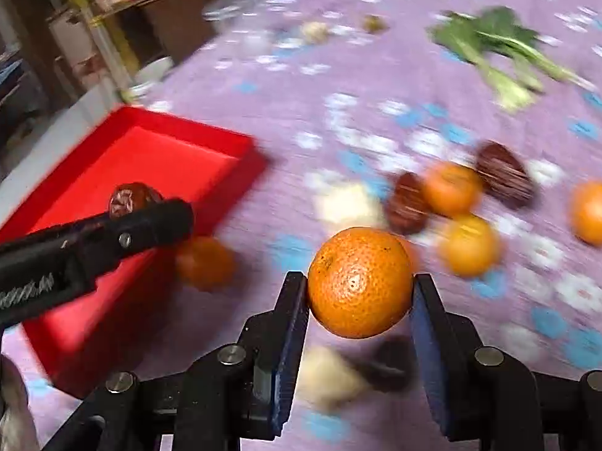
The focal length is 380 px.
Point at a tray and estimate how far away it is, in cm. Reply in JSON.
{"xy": [94, 336], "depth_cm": 18.1}
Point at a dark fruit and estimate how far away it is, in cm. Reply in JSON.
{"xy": [509, 183], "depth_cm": 21.0}
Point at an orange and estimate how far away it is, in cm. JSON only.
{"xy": [362, 269], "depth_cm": 11.1}
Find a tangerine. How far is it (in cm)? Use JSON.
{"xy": [451, 189], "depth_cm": 21.7}
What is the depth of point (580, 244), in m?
0.194
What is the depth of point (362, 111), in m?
0.326
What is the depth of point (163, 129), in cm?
36.0
